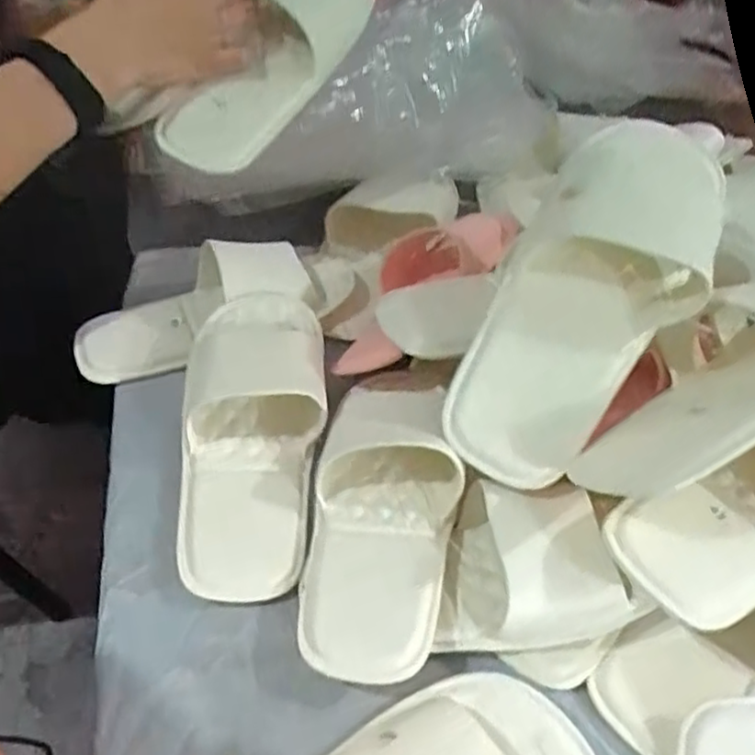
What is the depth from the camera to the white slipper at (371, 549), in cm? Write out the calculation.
Opposite edges: (411, 378), (349, 682)
Actual span across the line of sight: about 20.1 cm
Span in the image = sqrt((411 - 349)^2 + (682 - 378)^2) = 310 px
Focal length: about 720 px
Depth = focal length * actual span / span in the image = 720 * 20.1 / 310 = 46.7 cm
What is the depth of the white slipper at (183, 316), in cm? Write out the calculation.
Opposite edges: (76, 364), (350, 264)
Actual span across the line of sight: about 24.9 cm
Span in the image = sqrt((350 - 76)^2 + (364 - 264)^2) = 292 px
Depth = focal length * actual span / span in the image = 720 * 24.9 / 292 = 61.4 cm
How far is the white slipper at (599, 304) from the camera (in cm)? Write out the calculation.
Opposite edges: (698, 136), (494, 480)
Actual span across the line of sight: about 26.7 cm
Span in the image = sqrt((698 - 494)^2 + (480 - 136)^2) = 400 px
Depth = focal length * actual span / span in the image = 720 * 26.7 / 400 = 48.1 cm
